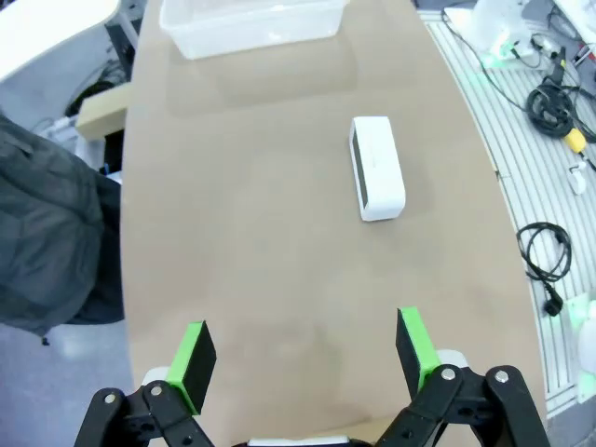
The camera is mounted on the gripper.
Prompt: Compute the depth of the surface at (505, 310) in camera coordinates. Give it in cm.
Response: 42.1 cm

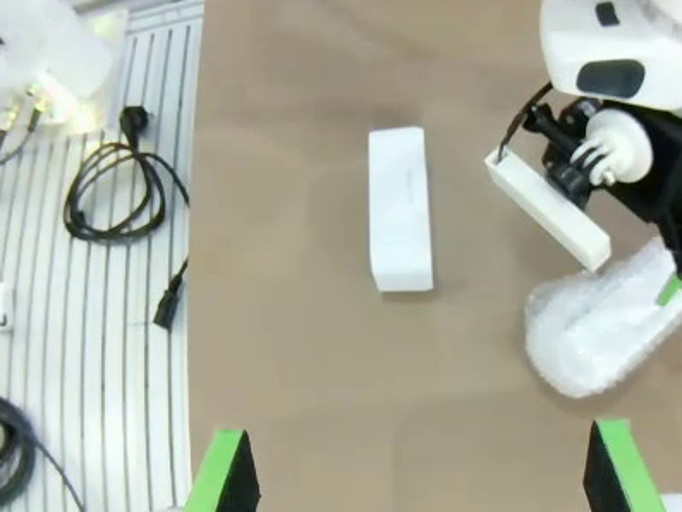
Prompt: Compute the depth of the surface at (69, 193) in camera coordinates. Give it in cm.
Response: 79.2 cm

